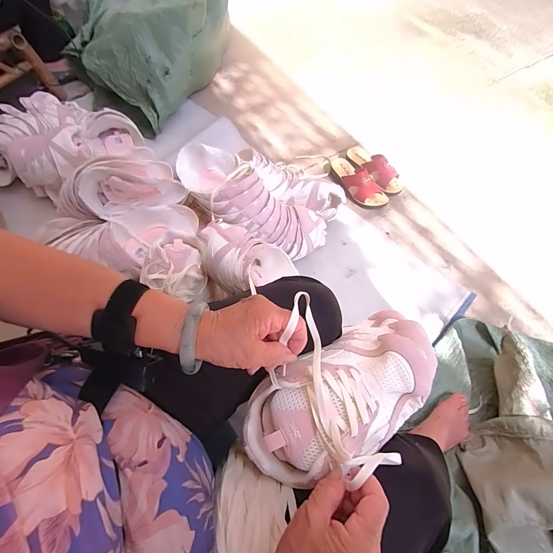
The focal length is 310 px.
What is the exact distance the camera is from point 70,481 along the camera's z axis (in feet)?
0.60

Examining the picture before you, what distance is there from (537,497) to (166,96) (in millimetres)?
1358

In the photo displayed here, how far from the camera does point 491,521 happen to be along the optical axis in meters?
0.53

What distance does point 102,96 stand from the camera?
1178 mm

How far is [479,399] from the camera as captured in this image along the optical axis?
70.7cm

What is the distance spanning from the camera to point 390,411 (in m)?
0.33

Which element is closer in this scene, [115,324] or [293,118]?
[115,324]

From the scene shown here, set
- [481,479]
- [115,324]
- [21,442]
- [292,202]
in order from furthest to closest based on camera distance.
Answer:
[292,202] → [481,479] → [115,324] → [21,442]

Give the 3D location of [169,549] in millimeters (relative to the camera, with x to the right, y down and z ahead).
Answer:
(-83, 213, 238)

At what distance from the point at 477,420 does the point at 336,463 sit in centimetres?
56.4

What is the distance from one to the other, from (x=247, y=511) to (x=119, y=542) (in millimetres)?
133

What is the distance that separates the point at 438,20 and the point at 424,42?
0.18 metres

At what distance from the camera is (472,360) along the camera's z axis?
0.74 meters

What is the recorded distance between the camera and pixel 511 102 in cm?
127.5

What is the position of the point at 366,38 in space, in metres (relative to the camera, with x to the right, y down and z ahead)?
(0.450, -1.192, 1.527)

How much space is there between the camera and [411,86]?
150.0 cm

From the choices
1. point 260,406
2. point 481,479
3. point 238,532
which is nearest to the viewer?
point 238,532

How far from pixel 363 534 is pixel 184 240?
521mm

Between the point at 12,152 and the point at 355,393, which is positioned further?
the point at 12,152

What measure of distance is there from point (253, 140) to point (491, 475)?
3.750 ft

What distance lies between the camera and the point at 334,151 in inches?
42.20

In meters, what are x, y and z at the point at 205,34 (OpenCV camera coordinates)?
(-0.256, -0.872, 1.100)

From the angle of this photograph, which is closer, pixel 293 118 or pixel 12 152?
pixel 12 152
